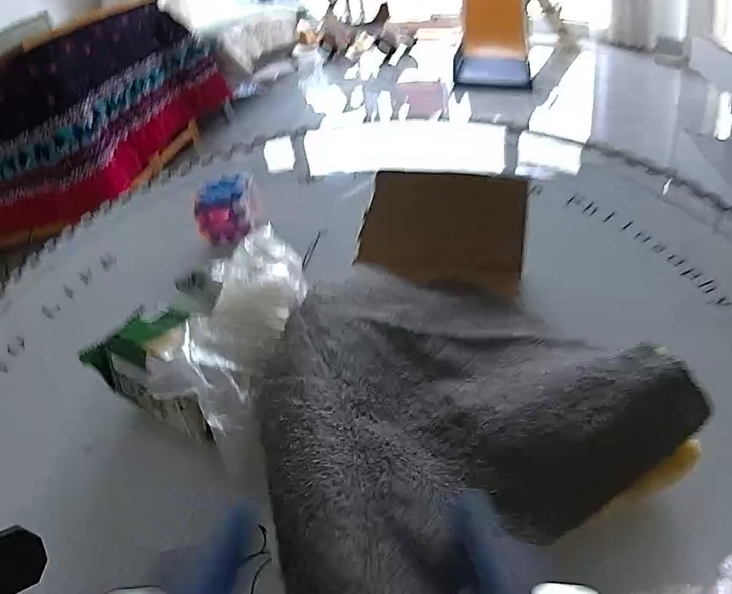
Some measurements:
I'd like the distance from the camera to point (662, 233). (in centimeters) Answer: about 30.6 cm
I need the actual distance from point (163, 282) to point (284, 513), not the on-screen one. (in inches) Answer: about 10.4 in
